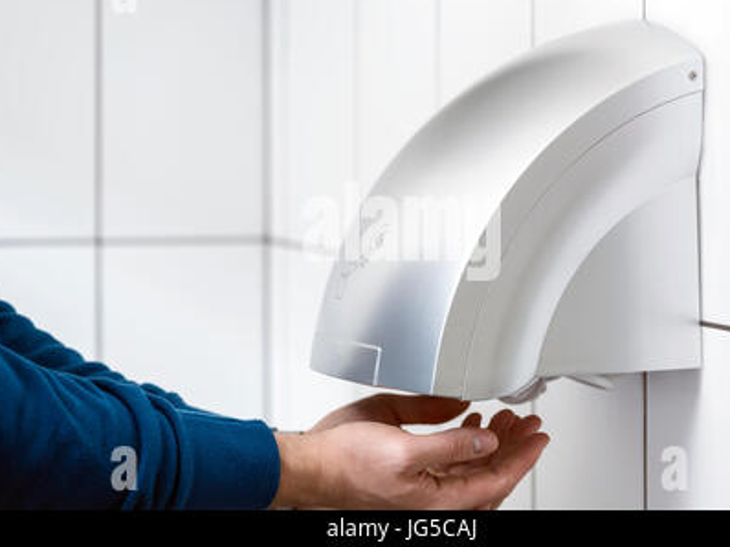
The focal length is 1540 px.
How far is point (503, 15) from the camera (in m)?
1.22
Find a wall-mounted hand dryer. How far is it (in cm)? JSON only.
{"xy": [543, 221], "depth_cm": 96.1}
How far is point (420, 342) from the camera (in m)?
0.95
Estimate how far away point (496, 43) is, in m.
1.23
